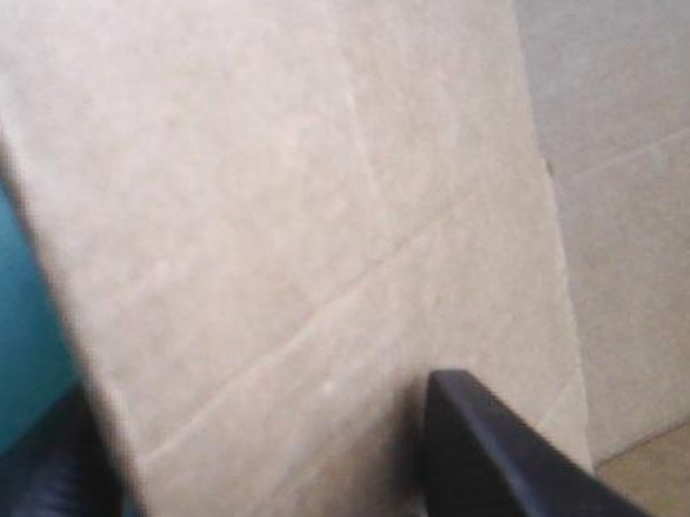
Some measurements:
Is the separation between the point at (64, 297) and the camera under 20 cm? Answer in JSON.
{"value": true}
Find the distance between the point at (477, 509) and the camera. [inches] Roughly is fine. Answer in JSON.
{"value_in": 4}
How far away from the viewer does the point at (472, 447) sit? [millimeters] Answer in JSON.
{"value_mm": 98}
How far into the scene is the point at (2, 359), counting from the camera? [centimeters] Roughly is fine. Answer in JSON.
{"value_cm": 29}
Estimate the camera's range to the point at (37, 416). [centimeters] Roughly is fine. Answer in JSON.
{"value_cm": 29}
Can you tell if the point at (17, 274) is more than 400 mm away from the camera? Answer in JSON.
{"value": false}
